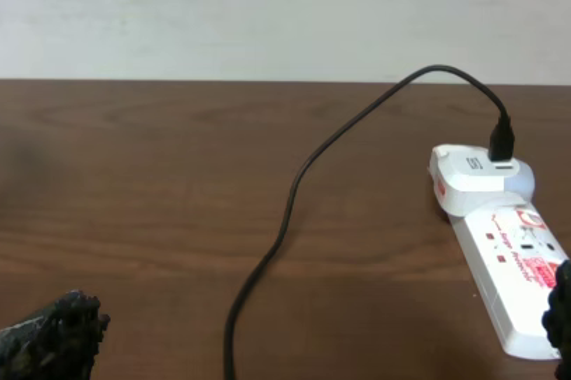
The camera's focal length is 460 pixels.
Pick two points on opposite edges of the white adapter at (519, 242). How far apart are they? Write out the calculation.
True span ≈ 6.5 cm
Edges: (469, 263), (548, 230)
Apparent span = √((548 − 469)² + (263 − 230)²) = 86 px
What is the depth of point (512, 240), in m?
0.319
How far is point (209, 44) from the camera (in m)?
0.597
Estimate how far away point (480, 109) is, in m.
0.558
